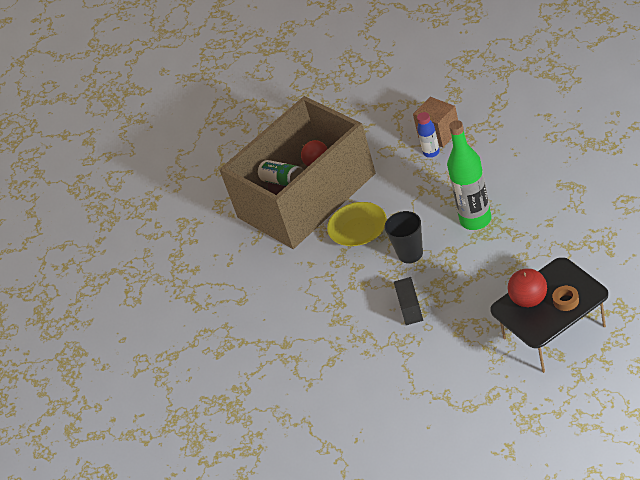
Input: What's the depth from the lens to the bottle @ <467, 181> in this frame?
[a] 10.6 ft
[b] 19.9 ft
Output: [a] 10.6 ft
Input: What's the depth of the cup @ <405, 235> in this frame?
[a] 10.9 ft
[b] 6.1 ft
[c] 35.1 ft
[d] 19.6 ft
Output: [a] 10.9 ft
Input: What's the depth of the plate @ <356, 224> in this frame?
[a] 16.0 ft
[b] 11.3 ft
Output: [b] 11.3 ft
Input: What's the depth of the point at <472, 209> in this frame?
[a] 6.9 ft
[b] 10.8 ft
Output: [b] 10.8 ft
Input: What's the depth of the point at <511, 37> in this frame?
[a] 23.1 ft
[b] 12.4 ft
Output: [b] 12.4 ft
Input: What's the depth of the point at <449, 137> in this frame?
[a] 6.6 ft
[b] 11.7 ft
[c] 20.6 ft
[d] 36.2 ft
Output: [b] 11.7 ft
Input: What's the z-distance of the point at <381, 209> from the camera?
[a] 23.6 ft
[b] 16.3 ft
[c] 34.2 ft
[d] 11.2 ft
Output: [d] 11.2 ft
